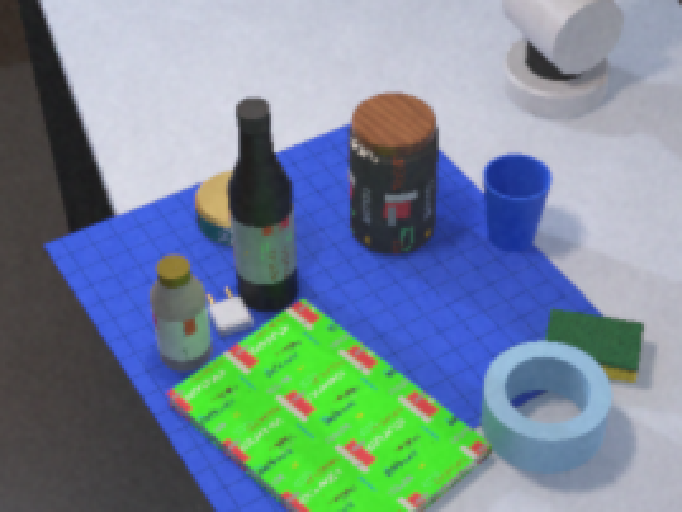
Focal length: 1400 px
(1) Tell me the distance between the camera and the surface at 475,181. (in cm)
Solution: 149
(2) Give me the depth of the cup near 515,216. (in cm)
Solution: 137
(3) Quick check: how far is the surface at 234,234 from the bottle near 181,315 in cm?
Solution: 10
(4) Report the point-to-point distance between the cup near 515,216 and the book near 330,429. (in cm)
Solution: 29
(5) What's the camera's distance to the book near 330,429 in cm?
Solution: 124
